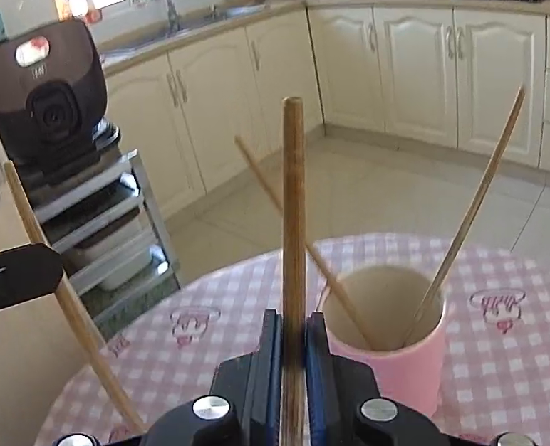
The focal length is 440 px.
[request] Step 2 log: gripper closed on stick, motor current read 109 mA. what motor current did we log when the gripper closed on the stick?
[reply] The logged motor current was 109 mA.
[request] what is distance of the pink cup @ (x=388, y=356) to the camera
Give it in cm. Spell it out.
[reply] Twenty-two centimetres.
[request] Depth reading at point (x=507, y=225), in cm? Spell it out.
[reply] One hundred forty-five centimetres.
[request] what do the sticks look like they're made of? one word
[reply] Wood
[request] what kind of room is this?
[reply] a kitchen
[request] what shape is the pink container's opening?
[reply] round
